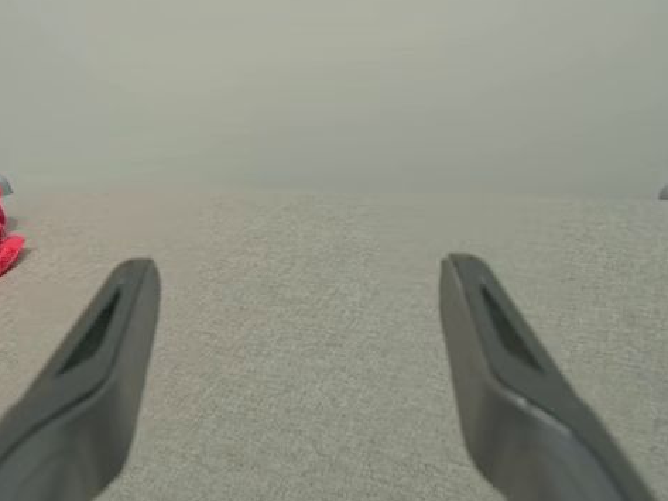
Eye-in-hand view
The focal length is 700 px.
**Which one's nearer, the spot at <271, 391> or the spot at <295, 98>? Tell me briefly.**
The spot at <271, 391>, I think.

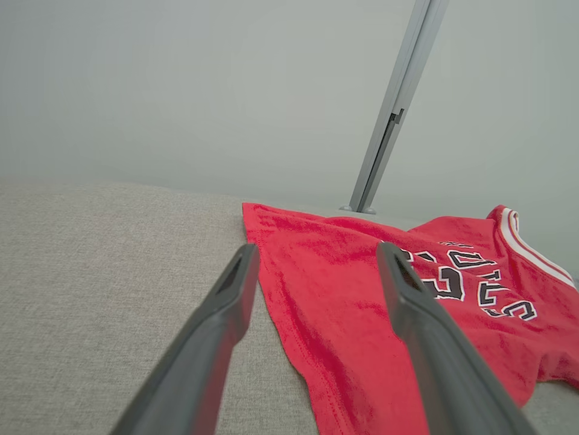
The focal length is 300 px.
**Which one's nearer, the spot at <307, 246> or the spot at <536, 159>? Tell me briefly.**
The spot at <307, 246>, I think.

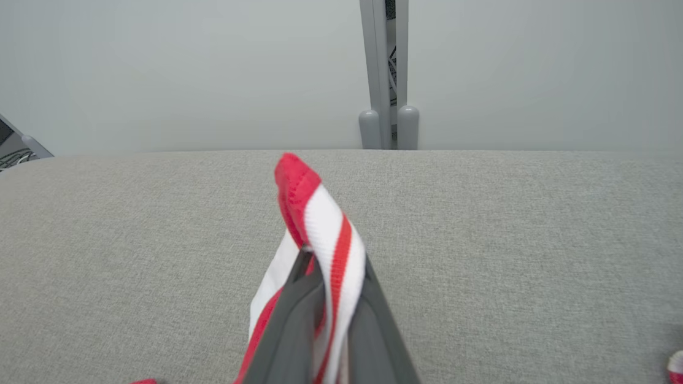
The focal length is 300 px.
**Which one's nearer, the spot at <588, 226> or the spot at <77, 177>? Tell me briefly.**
The spot at <588, 226>, I think.

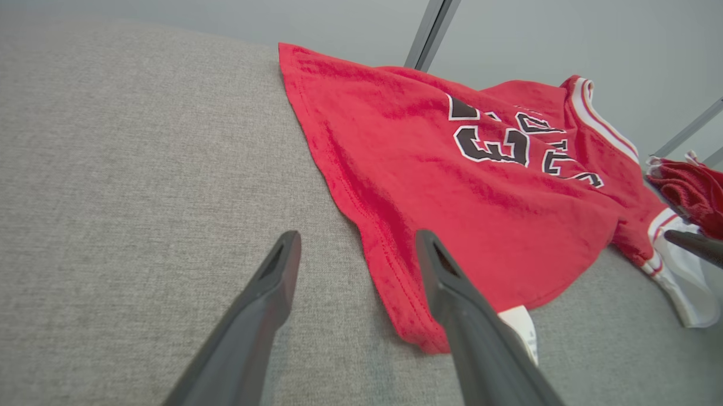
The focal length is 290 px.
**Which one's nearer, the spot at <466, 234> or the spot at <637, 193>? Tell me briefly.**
The spot at <466, 234>, I think.

